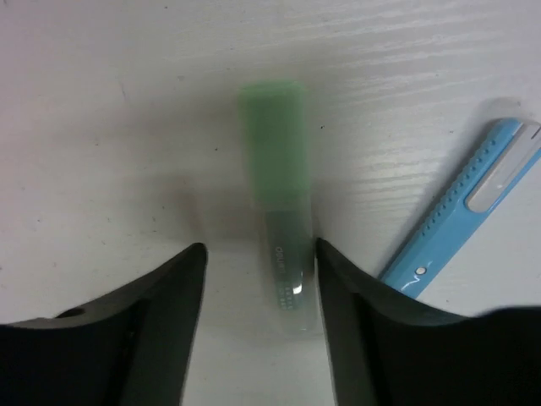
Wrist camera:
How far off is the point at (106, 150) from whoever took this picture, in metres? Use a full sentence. The point at (106, 150) has a depth from the camera of 0.138m.
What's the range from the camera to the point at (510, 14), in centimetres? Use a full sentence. The distance between the lens and the point at (510, 14) is 10.3cm.
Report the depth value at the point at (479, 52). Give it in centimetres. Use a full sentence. The camera sees the point at (479, 52) at a depth of 10.9cm.
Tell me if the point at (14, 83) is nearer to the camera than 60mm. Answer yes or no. no
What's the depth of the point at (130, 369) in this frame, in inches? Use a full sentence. The camera is separated from the point at (130, 369) by 2.8in.
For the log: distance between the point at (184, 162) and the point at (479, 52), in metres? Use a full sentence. The distance from the point at (184, 162) to the point at (479, 52) is 0.113m.
